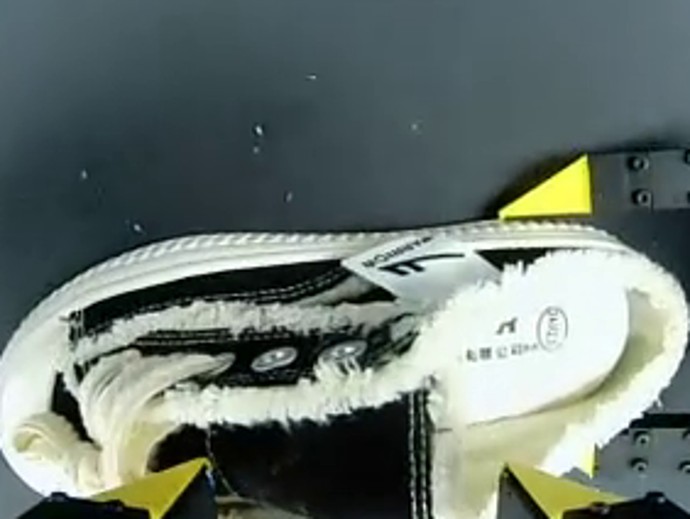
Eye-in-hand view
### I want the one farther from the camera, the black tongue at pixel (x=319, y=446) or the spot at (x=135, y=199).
The spot at (x=135, y=199).

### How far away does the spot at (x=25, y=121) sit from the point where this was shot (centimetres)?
18.9 cm.

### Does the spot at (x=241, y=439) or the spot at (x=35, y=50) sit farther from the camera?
The spot at (x=35, y=50).

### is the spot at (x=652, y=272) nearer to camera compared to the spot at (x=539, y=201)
Yes.

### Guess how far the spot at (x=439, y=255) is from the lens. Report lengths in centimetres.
14.5 cm.

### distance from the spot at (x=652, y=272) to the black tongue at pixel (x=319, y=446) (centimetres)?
11.8 cm.

